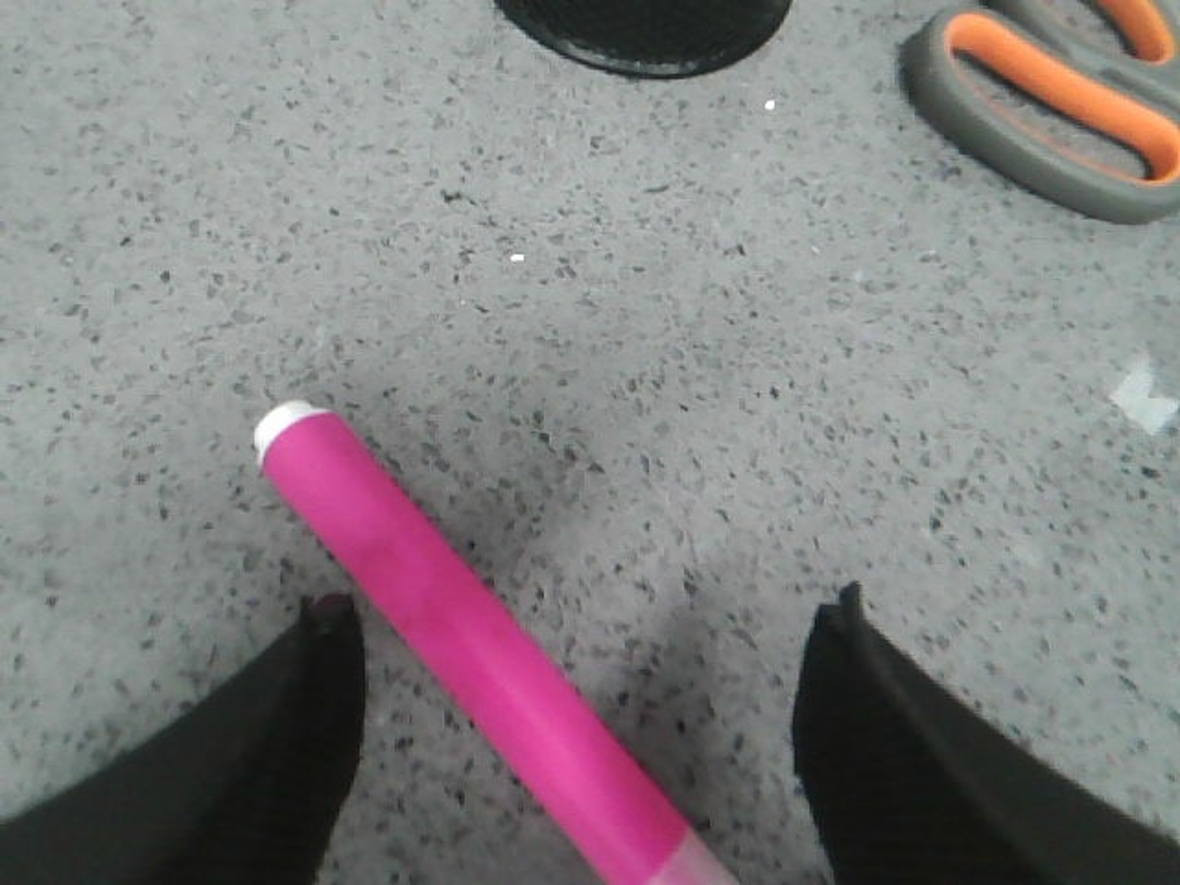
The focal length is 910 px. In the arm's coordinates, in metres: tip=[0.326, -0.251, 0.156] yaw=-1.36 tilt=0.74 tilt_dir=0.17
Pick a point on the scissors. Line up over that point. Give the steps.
Scissors: pixel (1120, 93)
Spot straight below the gripper: (572, 685)
Offset right in the picture ≈ 0.123 m
Offset up in the picture ≈ 0.136 m
Picture right, in the arm's axes = (cos(yaw), sin(yaw)) = (cos(-1.36), sin(-1.36)) = (0.209, -0.978)
Picture up, in the arm's axes = (-sin(yaw), cos(yaw)) = (0.978, 0.209)
Move = offset right · picture right + offset up · picture up = 0.123 · (0.209, -0.978) + 0.136 · (0.978, 0.209) = (0.159, -0.092) m
Target = tip + move = (0.326, -0.251) + (0.159, -0.092) = (0.485, -0.343) m
Length of the move = √(0.159² + (-0.092)²) = 0.184 m
Lined up before the move (within 0.02 m)? 0.184 ≥ 0.02, so no
